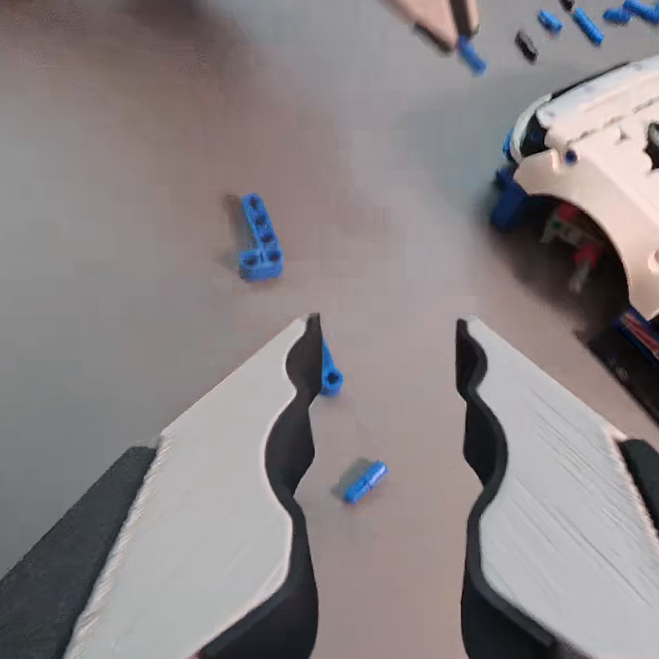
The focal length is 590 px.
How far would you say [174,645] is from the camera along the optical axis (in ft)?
0.210

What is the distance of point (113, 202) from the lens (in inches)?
8.63

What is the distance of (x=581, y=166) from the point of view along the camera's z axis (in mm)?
198

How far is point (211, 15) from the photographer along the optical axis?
0.275 metres

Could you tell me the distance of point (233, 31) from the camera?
27.2 cm

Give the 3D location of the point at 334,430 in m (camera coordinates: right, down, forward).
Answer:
(0.003, 0.033, 0.187)

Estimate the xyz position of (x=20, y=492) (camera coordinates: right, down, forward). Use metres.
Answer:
(-0.083, 0.045, 0.168)

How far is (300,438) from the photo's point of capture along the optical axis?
4.10 inches

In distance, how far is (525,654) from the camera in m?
0.064

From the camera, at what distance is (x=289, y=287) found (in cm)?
21.2

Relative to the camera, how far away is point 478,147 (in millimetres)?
260
